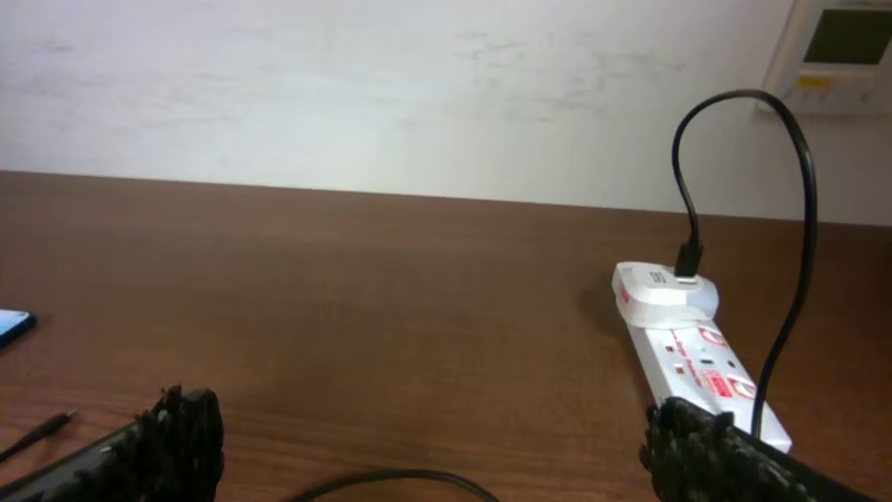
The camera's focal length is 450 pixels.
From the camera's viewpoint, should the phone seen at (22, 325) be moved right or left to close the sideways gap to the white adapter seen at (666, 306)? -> Right
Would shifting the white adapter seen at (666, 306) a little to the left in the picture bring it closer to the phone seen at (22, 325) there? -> Yes
